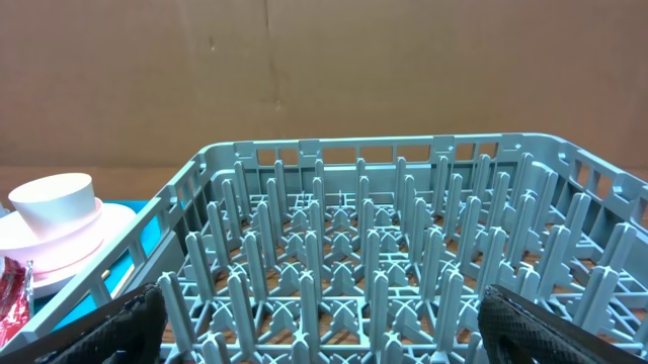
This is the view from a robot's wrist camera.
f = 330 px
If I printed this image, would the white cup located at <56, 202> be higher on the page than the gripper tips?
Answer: yes
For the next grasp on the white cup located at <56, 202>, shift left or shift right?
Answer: left
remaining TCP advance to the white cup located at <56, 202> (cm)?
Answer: approx. 24.1 cm
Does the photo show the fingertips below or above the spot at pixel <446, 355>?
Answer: above
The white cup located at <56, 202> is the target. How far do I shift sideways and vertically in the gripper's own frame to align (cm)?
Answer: left 29.3 cm / down 9.9 cm
